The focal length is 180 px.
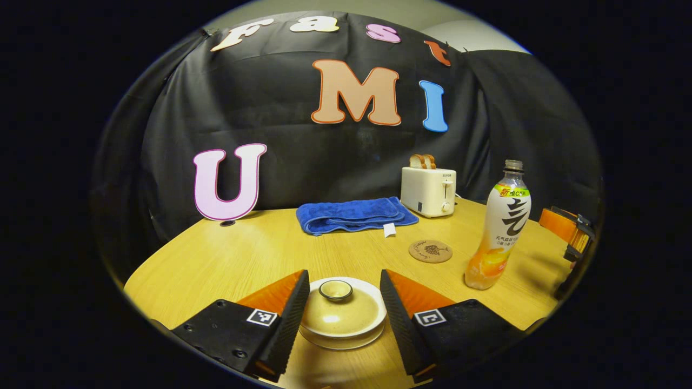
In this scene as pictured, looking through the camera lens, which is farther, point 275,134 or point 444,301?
point 275,134

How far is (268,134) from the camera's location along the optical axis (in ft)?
1.796

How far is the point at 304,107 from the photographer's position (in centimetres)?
53.8

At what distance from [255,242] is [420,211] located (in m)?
0.515

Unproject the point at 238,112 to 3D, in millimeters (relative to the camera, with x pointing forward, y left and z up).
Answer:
(488, 407, 366)

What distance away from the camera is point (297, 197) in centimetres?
64.6

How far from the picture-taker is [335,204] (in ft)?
1.857

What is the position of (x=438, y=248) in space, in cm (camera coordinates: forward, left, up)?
(31.0, -19.4, -12.1)

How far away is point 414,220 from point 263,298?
488mm

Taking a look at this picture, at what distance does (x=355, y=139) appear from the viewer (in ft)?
2.057

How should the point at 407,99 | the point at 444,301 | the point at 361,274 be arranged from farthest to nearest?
the point at 407,99
the point at 361,274
the point at 444,301

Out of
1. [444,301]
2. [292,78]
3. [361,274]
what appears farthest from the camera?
[292,78]

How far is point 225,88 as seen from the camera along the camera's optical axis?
1.404 feet

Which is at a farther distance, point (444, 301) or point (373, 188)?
point (373, 188)

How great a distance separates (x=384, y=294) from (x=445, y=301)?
0.186 ft

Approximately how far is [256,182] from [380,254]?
0.489 meters

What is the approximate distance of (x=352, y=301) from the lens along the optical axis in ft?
0.428

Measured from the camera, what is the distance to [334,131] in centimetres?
59.7

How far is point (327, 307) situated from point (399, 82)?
33.61 inches

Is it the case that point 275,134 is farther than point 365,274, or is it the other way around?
point 275,134

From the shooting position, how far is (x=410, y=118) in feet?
2.127

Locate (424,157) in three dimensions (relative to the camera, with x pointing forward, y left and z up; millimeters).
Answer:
(569, -287, 166)

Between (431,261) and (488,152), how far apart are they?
1.036m
